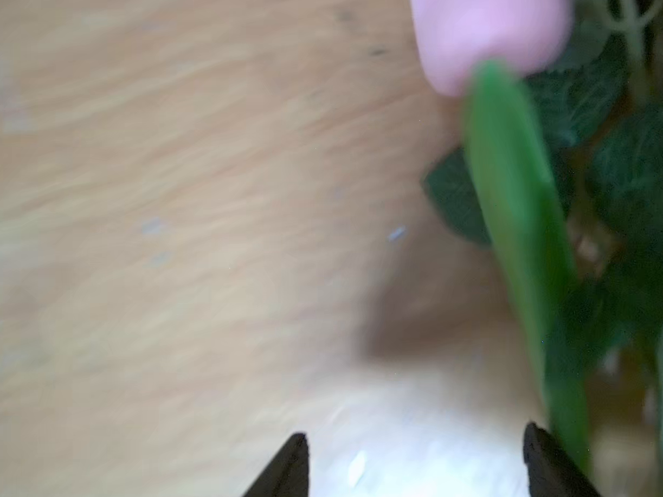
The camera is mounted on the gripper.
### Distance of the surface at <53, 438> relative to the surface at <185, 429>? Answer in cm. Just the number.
6.7

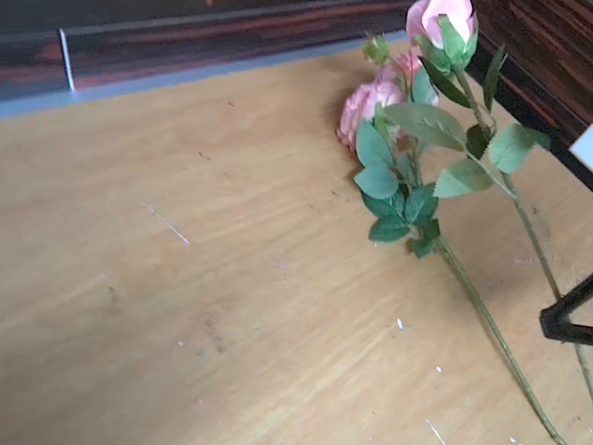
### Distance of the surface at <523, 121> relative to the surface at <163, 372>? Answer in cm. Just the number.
57.9

